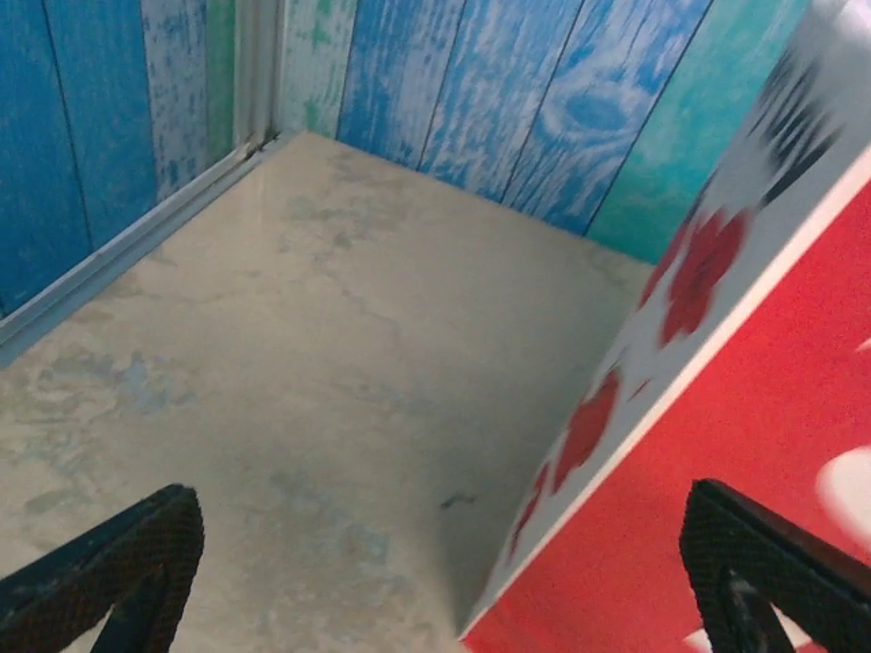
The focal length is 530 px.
required vertical fingertip shift to the bag at (762,408), wrist frame - Up by 4 mm.
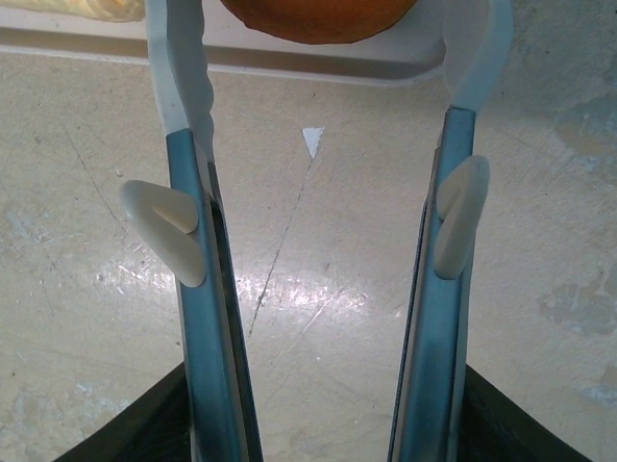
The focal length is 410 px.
required vertical fingertip shift to the bun at (315,9), wrist frame - Up by 77 mm.
